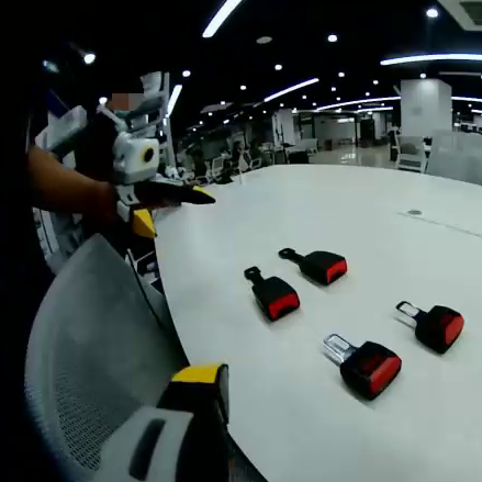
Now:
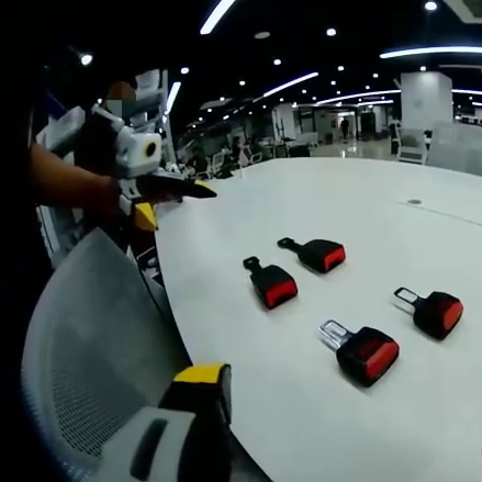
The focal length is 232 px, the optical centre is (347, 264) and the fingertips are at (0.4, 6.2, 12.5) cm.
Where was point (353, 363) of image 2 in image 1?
[357, 378]
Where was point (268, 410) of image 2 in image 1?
[272, 422]
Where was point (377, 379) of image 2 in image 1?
[379, 393]
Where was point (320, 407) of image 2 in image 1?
[323, 421]
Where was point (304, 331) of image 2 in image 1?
[307, 344]
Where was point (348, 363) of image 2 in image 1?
[352, 378]
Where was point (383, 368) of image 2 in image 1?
[386, 382]
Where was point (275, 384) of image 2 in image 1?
[278, 397]
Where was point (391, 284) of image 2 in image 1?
[393, 298]
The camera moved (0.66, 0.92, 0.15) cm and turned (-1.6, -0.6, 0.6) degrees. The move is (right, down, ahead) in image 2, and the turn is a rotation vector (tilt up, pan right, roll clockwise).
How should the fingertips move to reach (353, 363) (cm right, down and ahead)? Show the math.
Match in image 1: (357, 378)
Lens distortion: too large to triangulate
Depth by eye ~ 19.6 cm
Right of the camera ~ 0.6 cm
Down from the camera ~ 9.0 cm
From the fingertips = (right, down, depth) - fingertips = (0.6, 9.0, 19.6) - (0.4, 6.2, 12.5) = (0.2, 2.8, 7.1) cm
Between the fingers? no
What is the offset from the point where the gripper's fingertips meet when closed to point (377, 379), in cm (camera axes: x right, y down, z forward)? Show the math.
Match in image 1: (379, 393)
Lens distortion: too large to triangulate
Depth by eye ~ 19.7 cm
Right of the camera ~ 2.8 cm
Down from the camera ~ 10.7 cm
From the fingertips = (right, down, depth) - fingertips = (2.8, 10.7, 19.7) - (0.4, 6.2, 12.5) = (2.4, 4.5, 7.2) cm
Between the fingers? no
